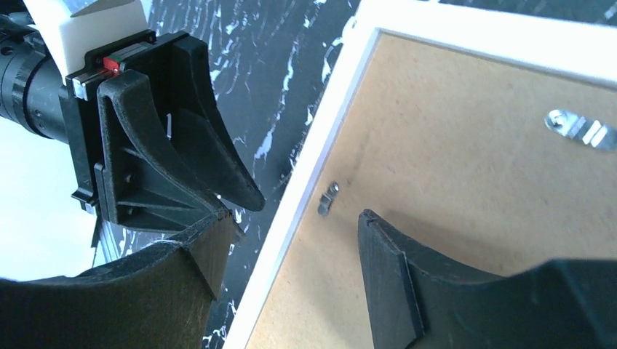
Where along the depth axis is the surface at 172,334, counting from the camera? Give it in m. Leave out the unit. 0.082
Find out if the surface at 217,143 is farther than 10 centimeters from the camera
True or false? true
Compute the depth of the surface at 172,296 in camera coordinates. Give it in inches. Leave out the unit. 3.2
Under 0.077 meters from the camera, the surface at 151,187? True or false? false
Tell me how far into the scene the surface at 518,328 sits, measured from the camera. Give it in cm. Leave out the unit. 4.2
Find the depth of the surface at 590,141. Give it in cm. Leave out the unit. 11.0
